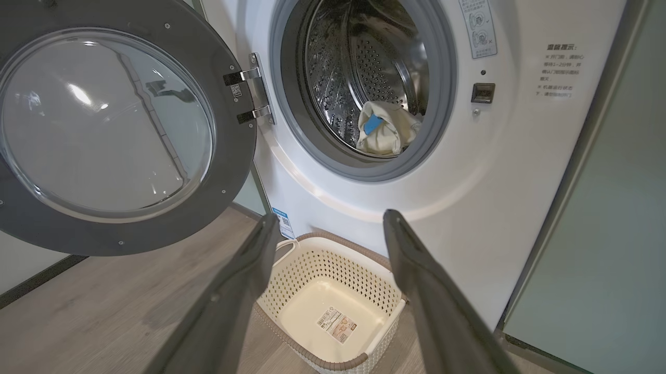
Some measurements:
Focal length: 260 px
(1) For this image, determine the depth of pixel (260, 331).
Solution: The camera is 59.0 cm from pixel (260, 331).
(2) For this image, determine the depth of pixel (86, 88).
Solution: The camera is 34.8 cm from pixel (86, 88).
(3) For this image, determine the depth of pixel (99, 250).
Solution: The camera is 43.3 cm from pixel (99, 250).
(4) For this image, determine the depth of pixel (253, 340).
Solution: The camera is 57.5 cm from pixel (253, 340).
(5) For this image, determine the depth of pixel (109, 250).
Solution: The camera is 44.4 cm from pixel (109, 250).
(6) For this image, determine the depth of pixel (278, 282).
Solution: The camera is 59.4 cm from pixel (278, 282).
